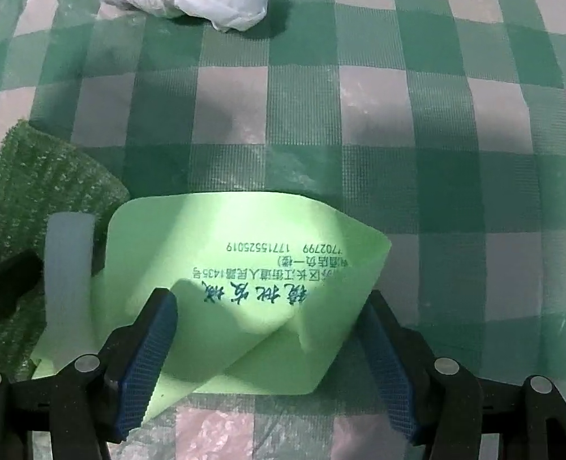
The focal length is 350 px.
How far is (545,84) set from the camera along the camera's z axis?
0.411 feet

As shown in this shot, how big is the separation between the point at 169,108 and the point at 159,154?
2.0 centimetres

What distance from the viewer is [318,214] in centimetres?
12.3

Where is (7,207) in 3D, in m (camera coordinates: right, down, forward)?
(-0.121, -0.008, 0.119)

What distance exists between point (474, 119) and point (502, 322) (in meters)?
0.087

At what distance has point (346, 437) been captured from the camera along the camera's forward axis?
116 millimetres

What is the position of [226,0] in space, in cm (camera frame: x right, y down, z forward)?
(-2.0, -8.5, 10.8)

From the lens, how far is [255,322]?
0.118 meters

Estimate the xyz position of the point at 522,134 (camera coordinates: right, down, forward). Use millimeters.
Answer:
(109, -41, 126)

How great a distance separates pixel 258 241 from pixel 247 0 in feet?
0.299

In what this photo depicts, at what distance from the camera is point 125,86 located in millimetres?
135

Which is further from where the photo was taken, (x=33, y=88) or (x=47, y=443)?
(x=33, y=88)

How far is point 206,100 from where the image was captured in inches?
5.31

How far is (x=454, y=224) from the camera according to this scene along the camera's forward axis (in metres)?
0.127

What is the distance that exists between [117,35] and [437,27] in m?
0.154

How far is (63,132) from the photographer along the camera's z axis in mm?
134

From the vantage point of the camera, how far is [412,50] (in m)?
0.133

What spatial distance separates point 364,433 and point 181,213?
11.0cm
